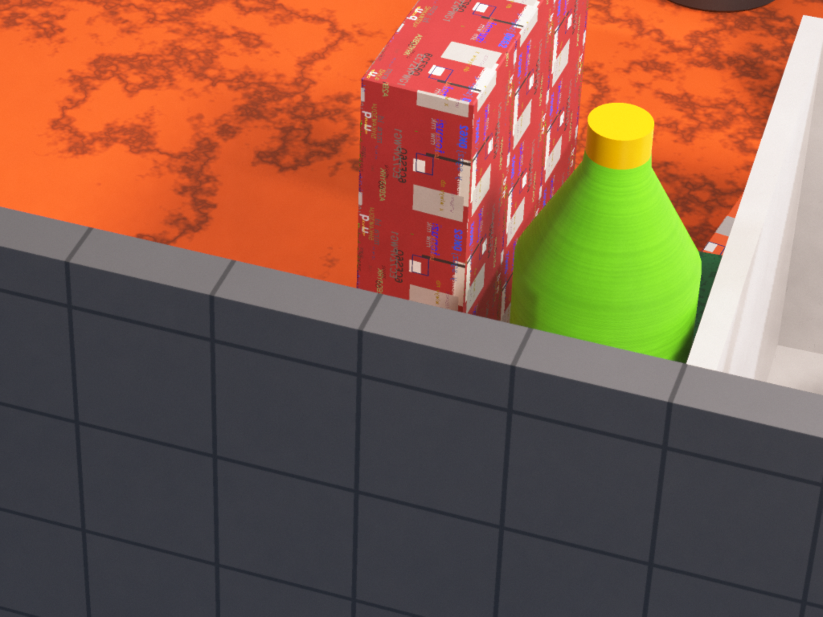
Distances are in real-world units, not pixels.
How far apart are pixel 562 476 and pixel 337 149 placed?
879 mm

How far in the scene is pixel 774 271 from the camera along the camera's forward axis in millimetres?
1434

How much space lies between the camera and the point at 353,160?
171.7cm

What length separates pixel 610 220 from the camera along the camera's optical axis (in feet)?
3.979

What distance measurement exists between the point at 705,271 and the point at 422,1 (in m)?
0.331

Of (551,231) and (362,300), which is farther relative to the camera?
(551,231)

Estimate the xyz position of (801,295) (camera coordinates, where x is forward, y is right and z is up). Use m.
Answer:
(1.548, 0.225, 0.008)

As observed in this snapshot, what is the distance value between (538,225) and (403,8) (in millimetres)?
645

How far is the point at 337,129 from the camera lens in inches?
68.65

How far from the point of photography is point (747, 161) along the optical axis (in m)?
1.730

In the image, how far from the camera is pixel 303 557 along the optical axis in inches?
36.51

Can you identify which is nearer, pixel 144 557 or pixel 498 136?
pixel 144 557

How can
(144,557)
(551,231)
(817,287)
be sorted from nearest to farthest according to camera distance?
1. (144,557)
2. (551,231)
3. (817,287)

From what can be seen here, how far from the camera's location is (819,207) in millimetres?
1508

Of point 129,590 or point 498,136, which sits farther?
point 498,136

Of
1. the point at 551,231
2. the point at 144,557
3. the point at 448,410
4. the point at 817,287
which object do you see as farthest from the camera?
the point at 817,287

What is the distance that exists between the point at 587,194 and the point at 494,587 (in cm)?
34.6

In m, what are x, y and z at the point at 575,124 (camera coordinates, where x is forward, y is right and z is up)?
(1.452, 0.089, 0.100)

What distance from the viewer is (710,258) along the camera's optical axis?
5.175 feet

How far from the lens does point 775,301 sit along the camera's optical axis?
4.891 feet

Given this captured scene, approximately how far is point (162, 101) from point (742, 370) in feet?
1.803

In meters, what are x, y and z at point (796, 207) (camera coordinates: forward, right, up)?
(1.502, 0.216, 0.057)

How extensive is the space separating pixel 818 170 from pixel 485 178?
275mm
